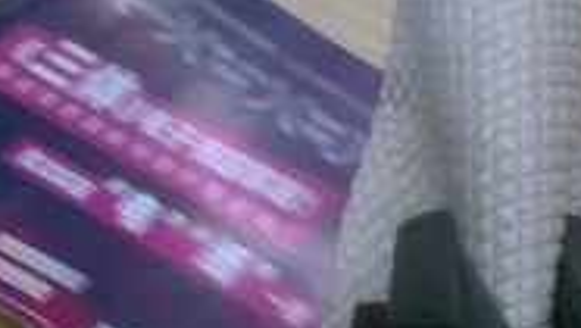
- Estimate how far point (248, 245) lies from the white waffle-textured cloth at (498, 79) in the physical scene. Answer in mm.
- About 113 mm.
- I wonder if point (279, 157) is further away from the camera than the white waffle-textured cloth at (498, 79). Reply YES or NO.
- YES.
- Could you estimate how far point (95, 295) is from the camera, in mm?
- About 195 mm.
- I'd like the distance from the camera to point (248, 245). Answer in mm.
- About 195 mm.
